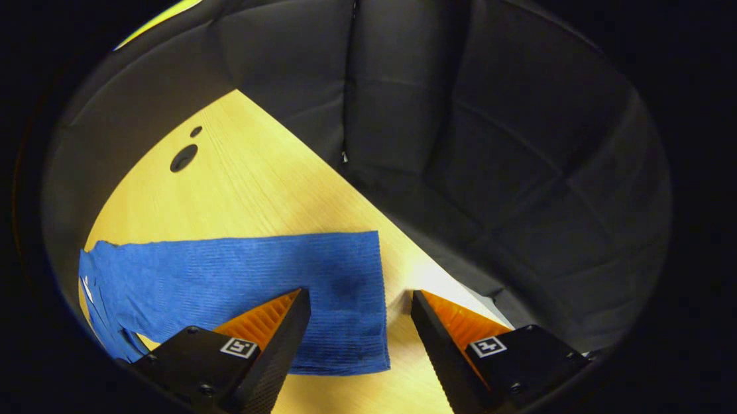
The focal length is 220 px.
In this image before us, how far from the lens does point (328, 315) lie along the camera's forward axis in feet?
0.40

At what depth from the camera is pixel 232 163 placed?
0.18 m

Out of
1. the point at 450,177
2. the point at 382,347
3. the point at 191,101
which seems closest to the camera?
the point at 382,347

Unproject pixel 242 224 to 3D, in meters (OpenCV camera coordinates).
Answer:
(-0.104, 0.016, 0.151)

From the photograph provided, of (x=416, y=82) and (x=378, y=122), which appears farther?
(x=378, y=122)

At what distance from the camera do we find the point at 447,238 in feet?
1.88

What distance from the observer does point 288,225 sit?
6.02 inches

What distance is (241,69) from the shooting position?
264 mm

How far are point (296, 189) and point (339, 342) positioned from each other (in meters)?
0.14

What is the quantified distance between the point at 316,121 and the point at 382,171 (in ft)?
0.83

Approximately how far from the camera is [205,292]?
0.12 m

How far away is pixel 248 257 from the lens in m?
0.14

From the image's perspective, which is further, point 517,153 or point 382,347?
point 517,153

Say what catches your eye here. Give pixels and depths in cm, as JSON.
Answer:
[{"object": "table", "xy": [257, 187], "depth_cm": 16.9}]

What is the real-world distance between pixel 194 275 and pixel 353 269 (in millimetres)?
145

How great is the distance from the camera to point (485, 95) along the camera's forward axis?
0.30 meters

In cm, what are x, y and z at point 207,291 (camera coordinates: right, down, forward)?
(-13.4, 8.0, 12.5)

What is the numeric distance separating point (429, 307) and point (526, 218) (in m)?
0.42
